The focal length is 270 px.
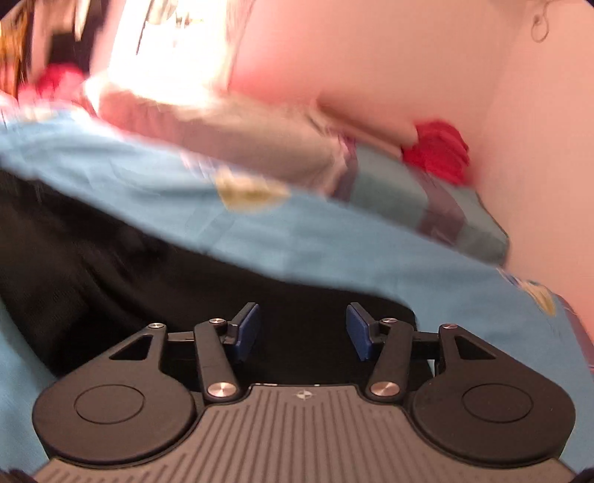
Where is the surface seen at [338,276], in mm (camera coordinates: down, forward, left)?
(37, 296, -39)

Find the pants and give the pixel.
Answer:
[111, 260]

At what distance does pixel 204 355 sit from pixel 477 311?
359 millimetres

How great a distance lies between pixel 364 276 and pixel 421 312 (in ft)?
0.253

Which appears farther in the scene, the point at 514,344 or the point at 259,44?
the point at 259,44

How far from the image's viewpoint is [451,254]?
419 millimetres

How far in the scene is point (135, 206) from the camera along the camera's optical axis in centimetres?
29.4

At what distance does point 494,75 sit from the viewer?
1.034 meters

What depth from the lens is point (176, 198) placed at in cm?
32.8

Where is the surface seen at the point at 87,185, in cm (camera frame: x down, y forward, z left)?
(-7.5, 28.8, 29.1)

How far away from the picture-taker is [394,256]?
1.167 ft

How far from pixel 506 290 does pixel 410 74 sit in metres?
1.223

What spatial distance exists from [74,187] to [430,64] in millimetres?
1518

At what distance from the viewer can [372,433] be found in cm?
4.3

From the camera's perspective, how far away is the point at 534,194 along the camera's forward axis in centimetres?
76.7

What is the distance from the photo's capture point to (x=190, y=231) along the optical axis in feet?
0.952

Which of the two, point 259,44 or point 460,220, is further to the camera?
point 259,44

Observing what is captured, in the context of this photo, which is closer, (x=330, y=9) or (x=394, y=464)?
(x=394, y=464)
